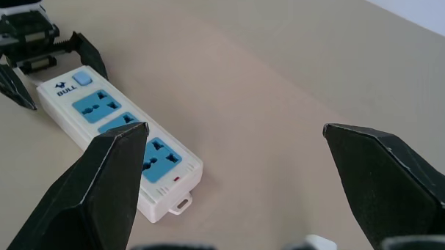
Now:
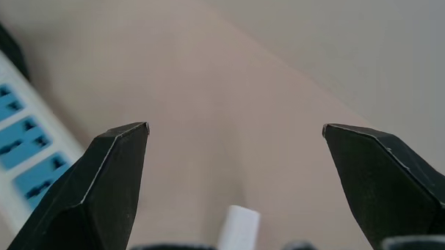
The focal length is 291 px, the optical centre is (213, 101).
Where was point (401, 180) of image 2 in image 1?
on the gripper
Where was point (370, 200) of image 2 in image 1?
on the gripper
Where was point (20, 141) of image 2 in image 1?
hidden
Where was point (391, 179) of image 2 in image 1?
on the gripper
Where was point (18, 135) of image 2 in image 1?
hidden
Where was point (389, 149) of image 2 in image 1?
on the gripper
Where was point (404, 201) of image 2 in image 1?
on the gripper
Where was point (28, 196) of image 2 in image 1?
hidden
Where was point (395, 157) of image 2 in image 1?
on the gripper
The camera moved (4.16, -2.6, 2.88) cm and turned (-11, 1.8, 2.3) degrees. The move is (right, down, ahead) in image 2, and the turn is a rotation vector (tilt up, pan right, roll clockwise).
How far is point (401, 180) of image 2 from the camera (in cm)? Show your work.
In image 1: it moves with the camera, so can't triangulate
Estimated depth ~ 6.5 cm
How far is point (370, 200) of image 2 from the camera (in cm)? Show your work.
In image 1: it moves with the camera, so can't triangulate
Estimated depth ~ 7.5 cm
